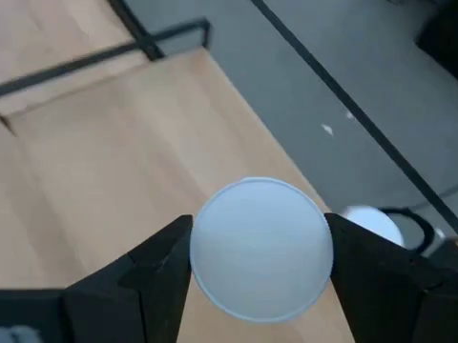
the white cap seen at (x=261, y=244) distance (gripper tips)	1.4 cm
